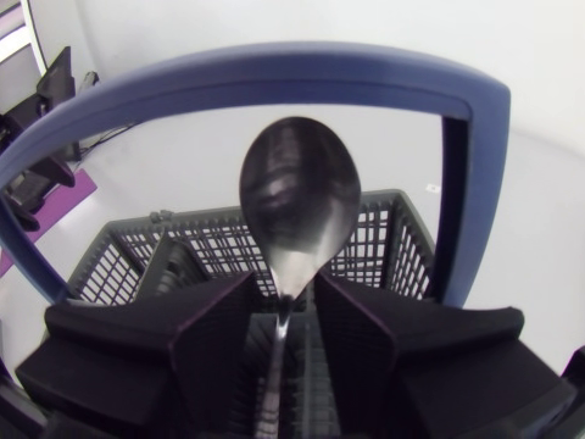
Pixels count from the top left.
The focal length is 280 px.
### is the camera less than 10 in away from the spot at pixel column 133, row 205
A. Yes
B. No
B

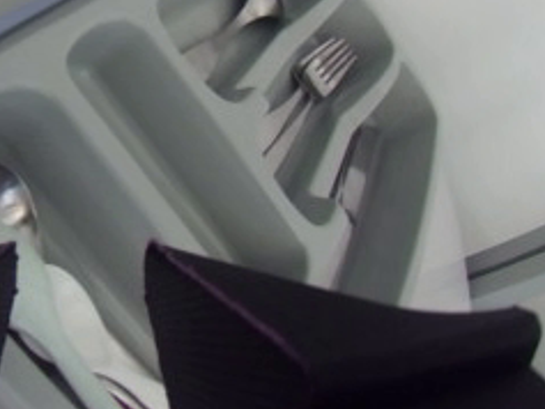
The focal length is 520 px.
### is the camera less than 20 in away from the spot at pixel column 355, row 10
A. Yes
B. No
A

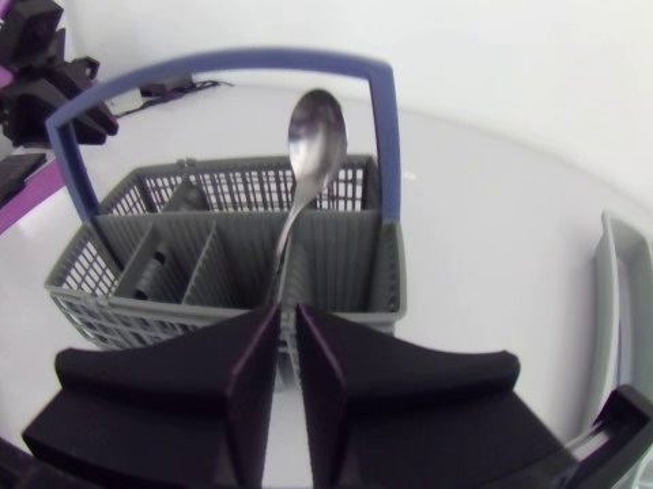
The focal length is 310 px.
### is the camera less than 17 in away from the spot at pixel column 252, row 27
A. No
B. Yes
A

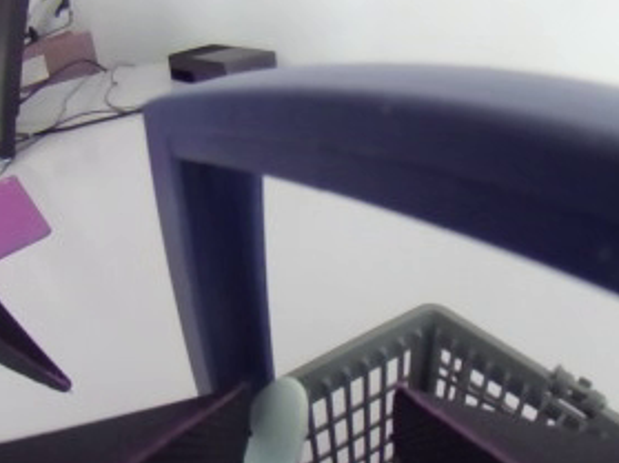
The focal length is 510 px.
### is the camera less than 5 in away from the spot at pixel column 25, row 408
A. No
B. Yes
A

